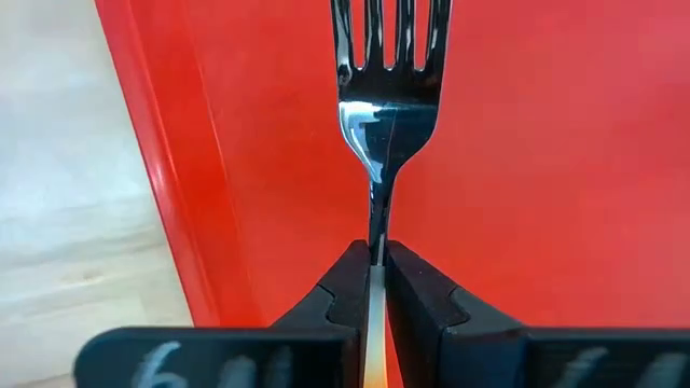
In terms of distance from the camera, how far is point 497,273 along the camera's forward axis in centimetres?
17.4

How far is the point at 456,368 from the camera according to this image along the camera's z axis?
0.054 meters

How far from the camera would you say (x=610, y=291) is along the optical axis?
7.36 inches

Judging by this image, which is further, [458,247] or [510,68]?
[458,247]

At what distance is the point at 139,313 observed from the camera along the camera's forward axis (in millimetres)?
157

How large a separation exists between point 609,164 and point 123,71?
0.206m

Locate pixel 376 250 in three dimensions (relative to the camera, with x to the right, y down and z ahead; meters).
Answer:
(0.008, 0.015, 0.100)

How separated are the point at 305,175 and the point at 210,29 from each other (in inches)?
2.55

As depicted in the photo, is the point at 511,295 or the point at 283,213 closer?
the point at 283,213

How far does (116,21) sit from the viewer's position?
10.6 cm

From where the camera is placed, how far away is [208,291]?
0.443 feet

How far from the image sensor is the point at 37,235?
0.466 feet

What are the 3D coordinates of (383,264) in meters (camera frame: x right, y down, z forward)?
(0.010, 0.019, 0.100)

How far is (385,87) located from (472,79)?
0.071 m

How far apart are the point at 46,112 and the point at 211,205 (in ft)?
0.228

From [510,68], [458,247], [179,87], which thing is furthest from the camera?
[458,247]

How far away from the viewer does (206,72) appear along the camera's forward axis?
13.2 centimetres

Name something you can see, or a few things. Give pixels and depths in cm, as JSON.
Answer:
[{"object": "fork", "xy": [384, 119], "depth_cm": 9.3}]
